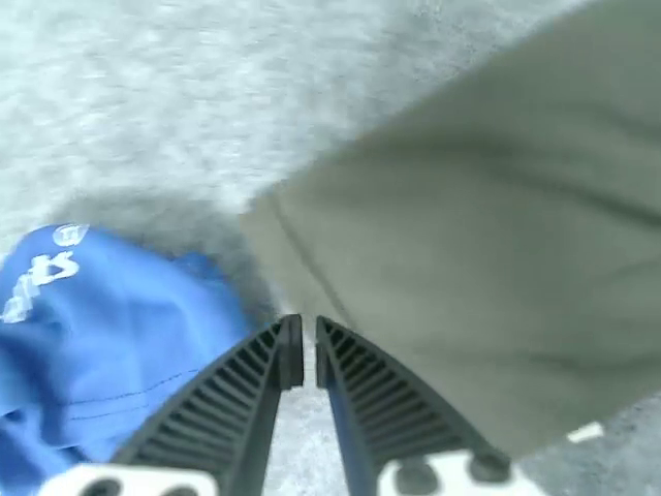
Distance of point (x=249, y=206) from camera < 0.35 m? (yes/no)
Yes.
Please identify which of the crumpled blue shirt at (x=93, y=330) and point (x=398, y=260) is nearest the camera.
The crumpled blue shirt at (x=93, y=330).
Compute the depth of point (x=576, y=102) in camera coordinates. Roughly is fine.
0.20 m.
